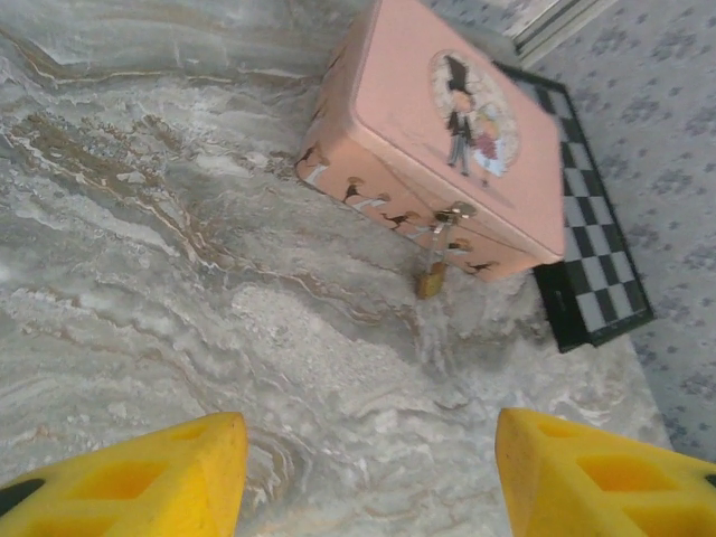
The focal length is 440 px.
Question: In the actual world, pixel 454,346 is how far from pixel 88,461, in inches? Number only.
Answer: 14.3

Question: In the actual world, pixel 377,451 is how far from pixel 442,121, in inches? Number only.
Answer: 10.3

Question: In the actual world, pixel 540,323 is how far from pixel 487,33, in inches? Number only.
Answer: 18.1

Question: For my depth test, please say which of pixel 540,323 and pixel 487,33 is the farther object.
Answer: pixel 487,33

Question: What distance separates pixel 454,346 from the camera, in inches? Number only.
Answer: 16.0

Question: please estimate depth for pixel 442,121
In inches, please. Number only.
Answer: 13.8

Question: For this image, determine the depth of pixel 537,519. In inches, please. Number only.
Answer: 2.8

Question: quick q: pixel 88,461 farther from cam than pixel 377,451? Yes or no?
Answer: No

